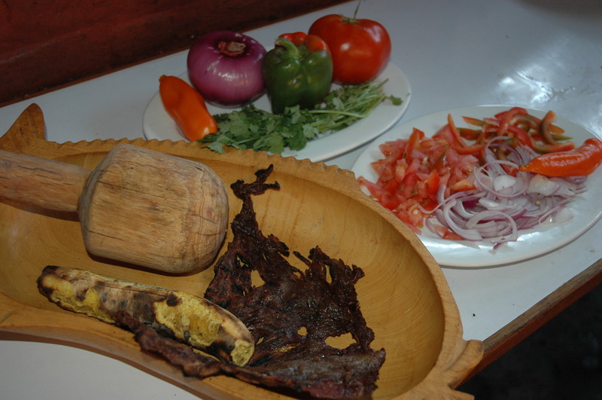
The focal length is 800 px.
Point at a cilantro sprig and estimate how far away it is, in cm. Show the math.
Position in the image: (296, 121)
Opposite edges: (199, 141), (398, 97)
Size in the image = sqrt((398 - 199)^2 + (141 - 97)^2) = 204 px
Physical size ≈ 19.0 cm
Depth = focal length * physical size / size in the image = 800 * 19.0 / 204 = 74.5 cm
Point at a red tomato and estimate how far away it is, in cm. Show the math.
Position in the image: (354, 47)
Opposite edges: (319, 18), (381, 71)
Size in the image = sqrt((381 - 319)^2 + (71 - 18)^2) = 82 px
Physical size ≈ 8.3 cm
Depth = focal length * physical size / size in the image = 800 * 8.3 / 82 = 81.0 cm
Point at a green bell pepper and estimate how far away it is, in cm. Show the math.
Position in the image: (297, 71)
Opposite edges: (281, 113), (311, 35)
Size in the image = sqrt((311 - 281)^2 + (113 - 35)^2) = 84 px
Physical size ≈ 8.0 cm
Depth = focal length * physical size / size in the image = 800 * 8.0 / 84 = 76.2 cm
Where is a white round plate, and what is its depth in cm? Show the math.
Position in the image: (316, 146)
Opposite edges: (142, 126), (402, 114)
Size in the image = sqrt((402 - 142)^2 + (126 - 114)^2) = 260 px
Physical size ≈ 24.6 cm
Depth = focal length * physical size / size in the image = 800 * 24.6 / 260 = 75.7 cm
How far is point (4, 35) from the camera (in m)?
0.79
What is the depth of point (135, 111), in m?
0.82
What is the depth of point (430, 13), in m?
0.99
